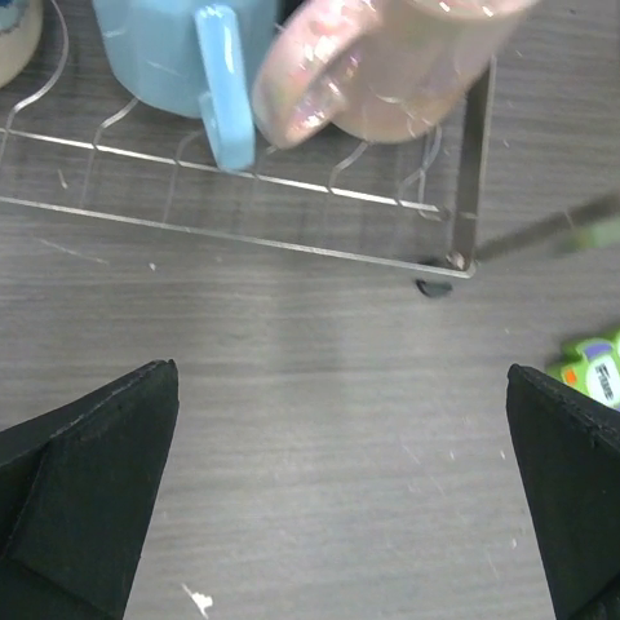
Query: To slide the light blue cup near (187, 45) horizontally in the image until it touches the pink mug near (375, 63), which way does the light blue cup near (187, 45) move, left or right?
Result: right
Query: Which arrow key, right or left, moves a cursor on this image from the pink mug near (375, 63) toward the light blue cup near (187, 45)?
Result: left
